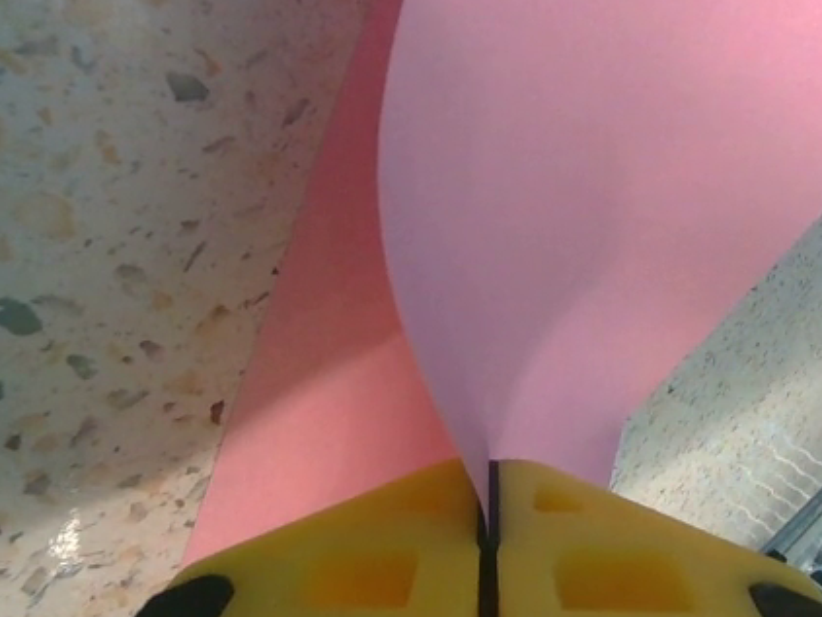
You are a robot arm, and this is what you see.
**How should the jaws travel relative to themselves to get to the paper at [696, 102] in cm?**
right 3 / up 3 / forward 5

